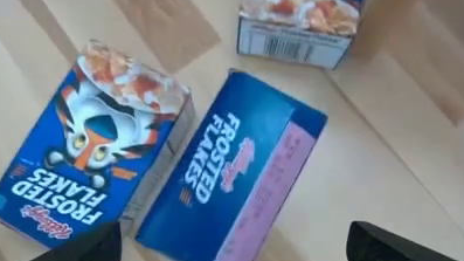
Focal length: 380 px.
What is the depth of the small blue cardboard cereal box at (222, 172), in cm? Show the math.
True span ≈ 3.8 cm
Endpoints: (186, 152), (281, 206)
Span in pixels = √((281 − 186)² + (206 − 152)²) = 109 px
Depth = focal length × true span / span in pixels = 380 × 3.8 / 109 = 13.2 cm
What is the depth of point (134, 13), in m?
0.282
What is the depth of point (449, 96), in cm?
25.5
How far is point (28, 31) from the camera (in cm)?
28.5
